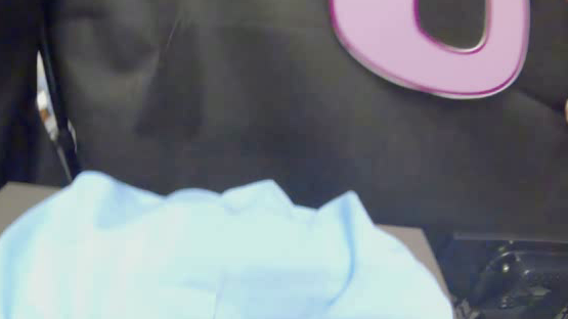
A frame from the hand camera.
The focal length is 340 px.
<question>Next, the distance between the surface at 416,15 and the surface at 465,155. Measure in centimeters. Number only.</question>
<answer>23.4</answer>
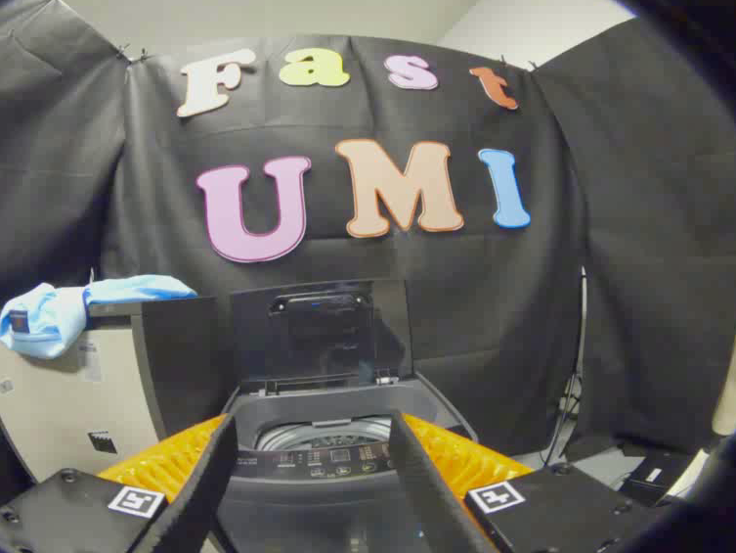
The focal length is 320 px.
<question>Next, the distance between the surface at 279,114 and the pale cabinet at 76,397. Measure in centimeters. Number only.</question>
<answer>94.0</answer>
